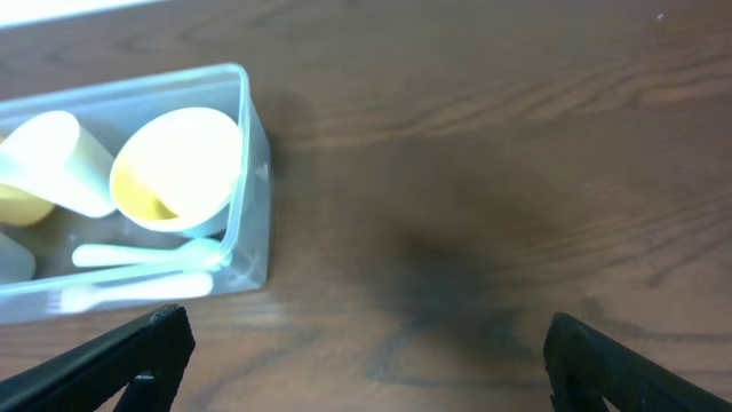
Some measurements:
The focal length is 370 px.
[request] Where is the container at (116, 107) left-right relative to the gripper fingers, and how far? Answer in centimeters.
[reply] That's 22.6 centimeters left.
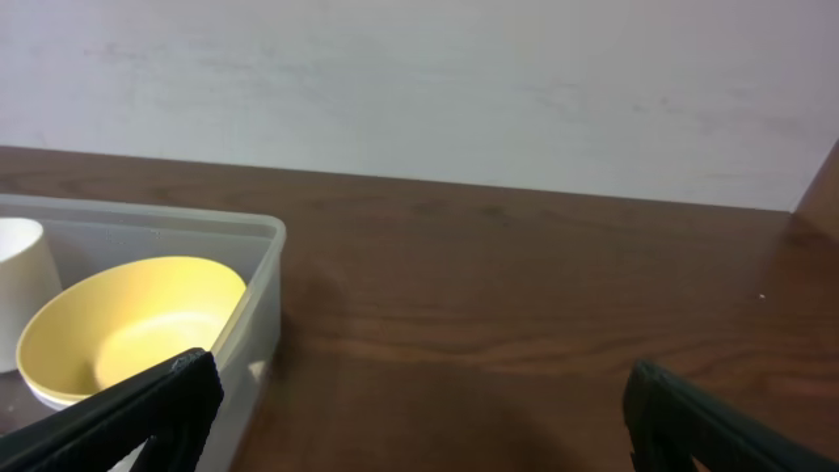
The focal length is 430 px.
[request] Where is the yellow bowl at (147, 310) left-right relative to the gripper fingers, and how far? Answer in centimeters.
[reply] That's 18.4 centimeters left.
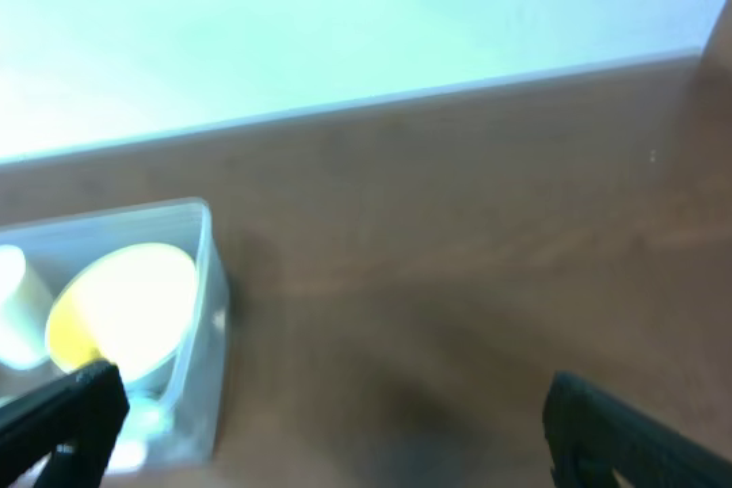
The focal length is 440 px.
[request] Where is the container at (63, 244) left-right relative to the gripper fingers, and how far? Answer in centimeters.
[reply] That's 22.6 centimeters left.
